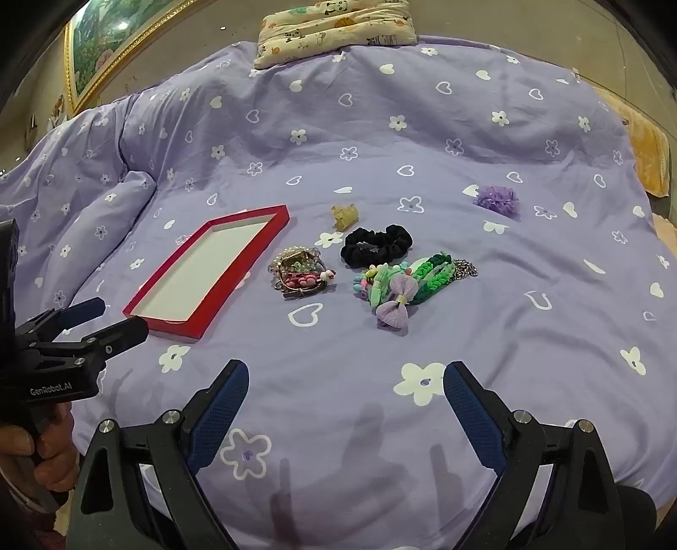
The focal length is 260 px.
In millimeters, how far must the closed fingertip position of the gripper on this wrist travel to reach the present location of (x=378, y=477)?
85

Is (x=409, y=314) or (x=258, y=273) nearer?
(x=409, y=314)

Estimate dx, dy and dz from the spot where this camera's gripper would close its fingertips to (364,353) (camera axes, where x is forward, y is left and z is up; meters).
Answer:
(0.084, -0.016, -0.016)

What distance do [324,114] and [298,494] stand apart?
702 mm

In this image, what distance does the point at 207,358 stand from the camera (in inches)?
8.75

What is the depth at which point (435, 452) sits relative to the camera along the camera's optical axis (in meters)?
0.138

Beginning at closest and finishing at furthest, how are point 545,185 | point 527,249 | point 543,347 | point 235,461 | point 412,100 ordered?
point 235,461, point 543,347, point 527,249, point 545,185, point 412,100

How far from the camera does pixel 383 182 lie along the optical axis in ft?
1.540

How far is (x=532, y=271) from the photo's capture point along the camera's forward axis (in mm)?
251

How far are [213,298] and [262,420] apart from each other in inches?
6.88

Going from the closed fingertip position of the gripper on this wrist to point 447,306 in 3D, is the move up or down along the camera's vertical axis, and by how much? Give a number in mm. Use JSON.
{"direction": "up", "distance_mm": 21}

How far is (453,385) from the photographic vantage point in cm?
10.0

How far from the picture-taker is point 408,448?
0.145 meters

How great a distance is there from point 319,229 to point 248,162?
1.238 ft

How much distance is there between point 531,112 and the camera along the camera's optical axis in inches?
14.50

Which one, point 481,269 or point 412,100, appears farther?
point 412,100

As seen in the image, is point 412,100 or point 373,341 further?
point 412,100

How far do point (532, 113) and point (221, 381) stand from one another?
27.83 inches

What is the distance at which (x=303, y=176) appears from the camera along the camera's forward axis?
0.542 metres

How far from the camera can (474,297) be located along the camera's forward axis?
24.1 cm

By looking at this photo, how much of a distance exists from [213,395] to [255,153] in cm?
66.8

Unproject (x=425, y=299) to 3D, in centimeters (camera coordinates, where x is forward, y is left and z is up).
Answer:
(25.3, -8.3, -0.9)

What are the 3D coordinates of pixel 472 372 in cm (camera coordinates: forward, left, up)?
(17.7, -10.0, -6.3)

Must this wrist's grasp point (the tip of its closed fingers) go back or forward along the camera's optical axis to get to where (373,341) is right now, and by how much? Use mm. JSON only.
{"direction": "forward", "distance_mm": 93}

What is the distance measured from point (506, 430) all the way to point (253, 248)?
37.1 cm

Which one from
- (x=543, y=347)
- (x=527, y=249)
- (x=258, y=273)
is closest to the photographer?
(x=543, y=347)

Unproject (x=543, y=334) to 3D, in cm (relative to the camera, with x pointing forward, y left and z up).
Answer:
(18.2, -18.1, -4.0)
